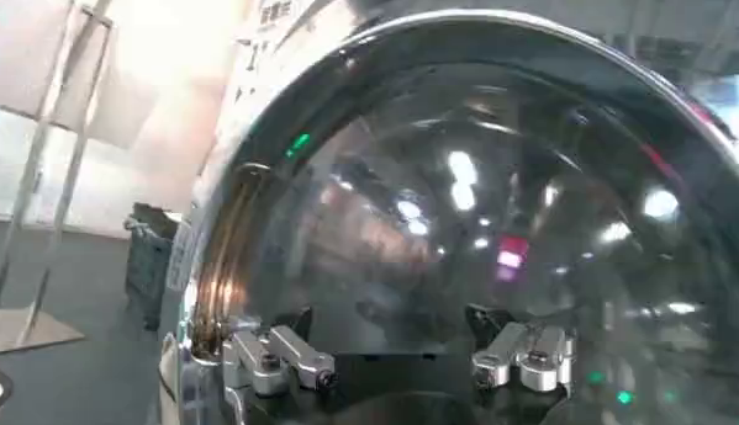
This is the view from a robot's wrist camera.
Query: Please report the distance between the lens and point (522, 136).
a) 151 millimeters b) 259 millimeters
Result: b
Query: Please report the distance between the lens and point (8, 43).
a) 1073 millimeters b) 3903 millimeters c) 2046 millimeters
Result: a
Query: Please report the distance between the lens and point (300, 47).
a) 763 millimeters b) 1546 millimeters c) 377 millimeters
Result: c
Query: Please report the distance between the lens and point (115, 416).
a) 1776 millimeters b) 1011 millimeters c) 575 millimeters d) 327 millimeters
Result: b
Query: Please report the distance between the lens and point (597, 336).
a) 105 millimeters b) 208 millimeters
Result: b
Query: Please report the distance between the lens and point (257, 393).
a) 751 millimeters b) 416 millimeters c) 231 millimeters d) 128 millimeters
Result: d
